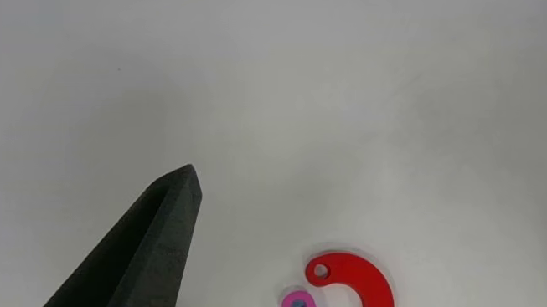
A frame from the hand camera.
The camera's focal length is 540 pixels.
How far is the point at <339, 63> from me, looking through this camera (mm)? About 366mm
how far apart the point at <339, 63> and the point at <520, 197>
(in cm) About 15.2cm
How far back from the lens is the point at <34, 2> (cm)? About 37.2cm
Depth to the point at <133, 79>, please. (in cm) About 36.0cm
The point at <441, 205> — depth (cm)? About 34.1cm
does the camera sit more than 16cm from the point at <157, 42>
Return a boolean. True
